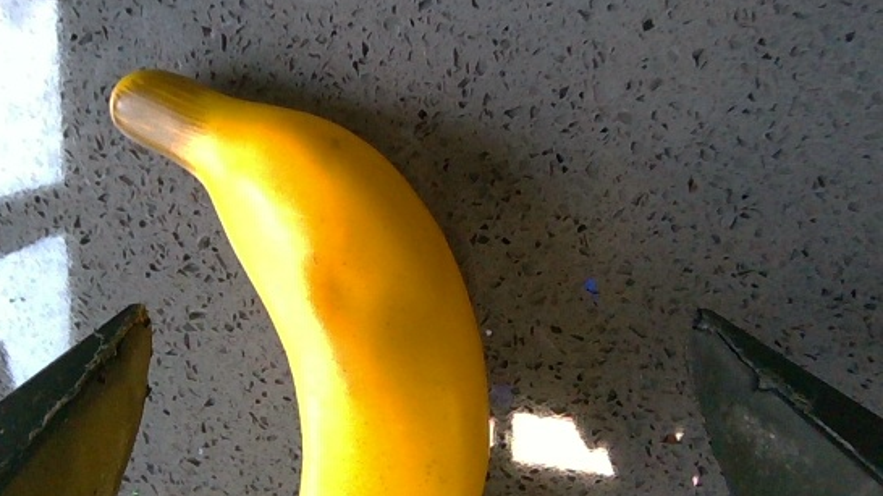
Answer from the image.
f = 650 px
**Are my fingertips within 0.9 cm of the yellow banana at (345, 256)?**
no

